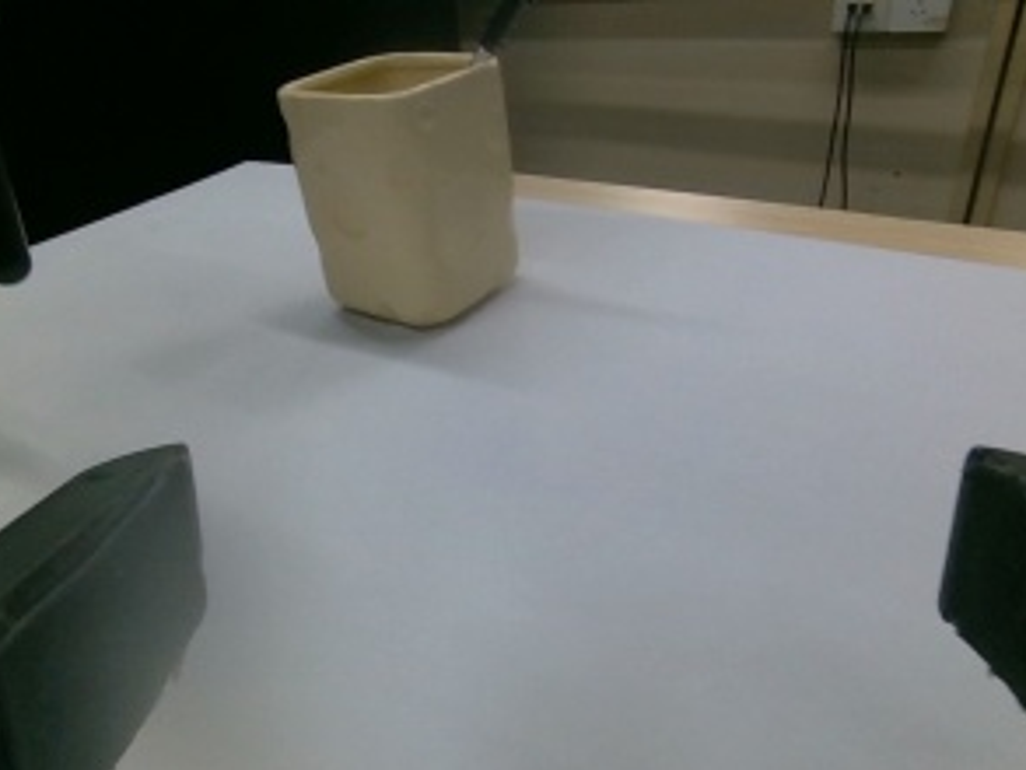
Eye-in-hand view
The cup is approximately 9.8 centimeters in width.
